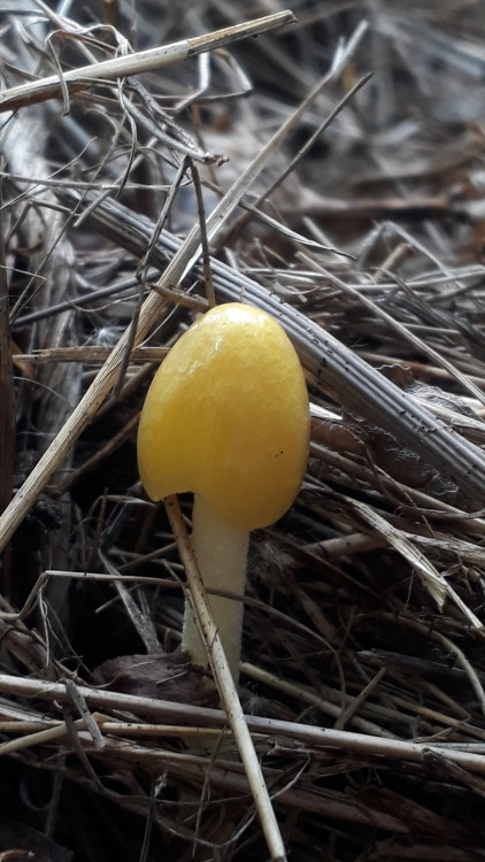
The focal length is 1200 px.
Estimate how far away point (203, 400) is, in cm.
15.9
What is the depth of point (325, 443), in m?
0.191
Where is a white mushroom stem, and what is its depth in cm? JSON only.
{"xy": [218, 575], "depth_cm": 17.9}
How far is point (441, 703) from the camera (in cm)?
18.6
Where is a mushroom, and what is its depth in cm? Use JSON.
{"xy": [228, 447], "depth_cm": 16.0}
